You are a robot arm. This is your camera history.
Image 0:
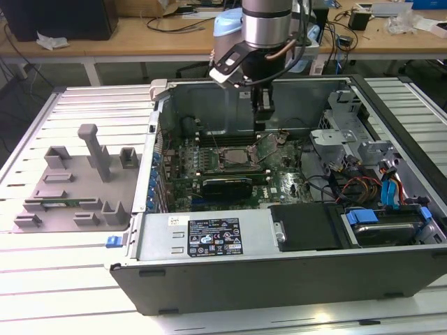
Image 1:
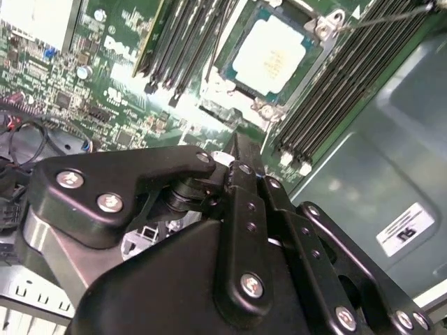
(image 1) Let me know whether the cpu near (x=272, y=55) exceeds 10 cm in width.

No

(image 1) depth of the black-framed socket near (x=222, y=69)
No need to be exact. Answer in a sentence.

Relative to the camera, the black-framed socket near (x=222, y=69) sits at a depth of 21 cm.

